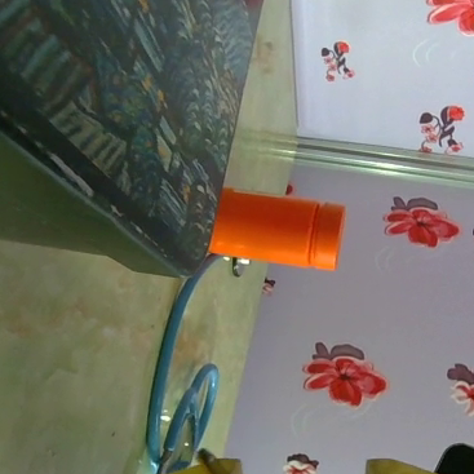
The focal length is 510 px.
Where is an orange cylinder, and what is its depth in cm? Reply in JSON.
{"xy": [266, 229], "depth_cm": 37.4}
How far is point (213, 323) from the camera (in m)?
0.48
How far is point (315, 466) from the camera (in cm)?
68.6
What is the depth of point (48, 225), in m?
0.10
